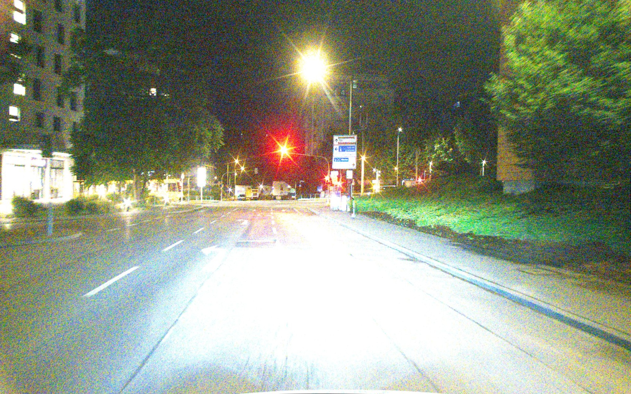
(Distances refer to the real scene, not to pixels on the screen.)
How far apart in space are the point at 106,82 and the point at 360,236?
2435cm

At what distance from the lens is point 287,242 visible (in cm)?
1625

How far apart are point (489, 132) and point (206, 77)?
34.1 metres

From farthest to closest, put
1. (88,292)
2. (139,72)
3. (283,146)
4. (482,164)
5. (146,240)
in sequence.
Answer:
(482,164) > (283,146) > (139,72) > (146,240) > (88,292)

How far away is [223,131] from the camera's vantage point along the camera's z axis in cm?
4198

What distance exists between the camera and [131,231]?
1926 centimetres

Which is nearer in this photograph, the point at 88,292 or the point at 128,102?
the point at 88,292

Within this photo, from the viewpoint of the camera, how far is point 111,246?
1398 cm

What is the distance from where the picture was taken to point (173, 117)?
42210 mm

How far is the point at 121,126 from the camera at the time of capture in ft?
113

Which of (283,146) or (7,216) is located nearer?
(7,216)

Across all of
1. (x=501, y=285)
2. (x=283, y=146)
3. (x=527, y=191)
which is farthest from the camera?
(x=283, y=146)

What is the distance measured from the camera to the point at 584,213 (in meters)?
13.2

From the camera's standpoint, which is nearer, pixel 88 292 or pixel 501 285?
pixel 88 292

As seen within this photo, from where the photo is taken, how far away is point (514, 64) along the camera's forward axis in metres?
11.3

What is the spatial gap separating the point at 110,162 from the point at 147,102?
5.12 meters

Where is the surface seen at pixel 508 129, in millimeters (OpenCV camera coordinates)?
(4245, -1388, 12010)

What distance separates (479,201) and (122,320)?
18.3m

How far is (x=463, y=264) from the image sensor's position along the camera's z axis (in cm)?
1164

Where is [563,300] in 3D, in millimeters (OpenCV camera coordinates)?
(3550, 1492, 7764)

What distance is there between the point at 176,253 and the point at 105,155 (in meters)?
24.1

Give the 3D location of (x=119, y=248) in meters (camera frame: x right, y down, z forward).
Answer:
(-5.16, 1.34, 13.60)

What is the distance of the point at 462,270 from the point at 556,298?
317cm
